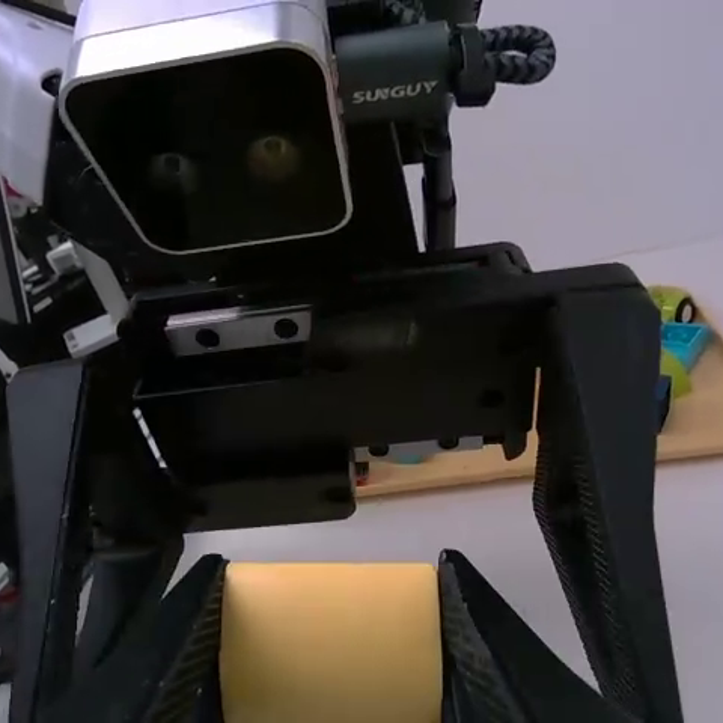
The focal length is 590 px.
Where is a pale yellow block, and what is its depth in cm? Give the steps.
Position in the image: (329, 640)
Opposite edges: (222, 643), (440, 643)
Span in pixels = 440 - 222 = 218 px
True span ≈ 3.1 cm
Distance = focal length * true span / span in pixels = 590 * 3.1 / 218 = 8.4 cm
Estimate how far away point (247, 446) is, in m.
0.154
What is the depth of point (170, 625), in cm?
6.9
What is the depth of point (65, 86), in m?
0.085
